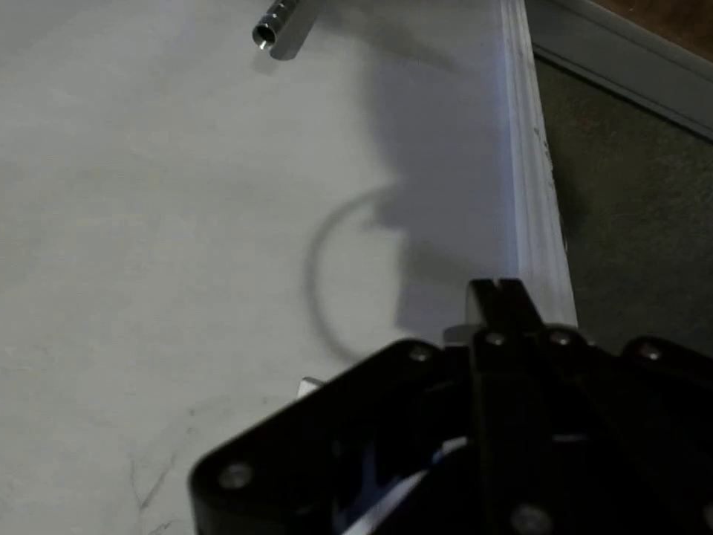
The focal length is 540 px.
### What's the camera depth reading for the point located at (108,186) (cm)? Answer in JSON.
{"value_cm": 37.2}

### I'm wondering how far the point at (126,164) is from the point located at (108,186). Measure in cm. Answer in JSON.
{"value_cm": 2.4}

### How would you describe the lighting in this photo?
Dim, with soft shadows

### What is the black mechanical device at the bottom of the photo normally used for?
It is normally used for grasping and holding objects.

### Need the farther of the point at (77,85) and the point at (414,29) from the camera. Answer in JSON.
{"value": "point at (414,29)"}

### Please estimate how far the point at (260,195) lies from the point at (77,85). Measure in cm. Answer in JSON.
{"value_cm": 15.5}

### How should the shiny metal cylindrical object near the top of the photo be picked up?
It should be gripped firmly across its narrow width, so that it does not roll or slip.

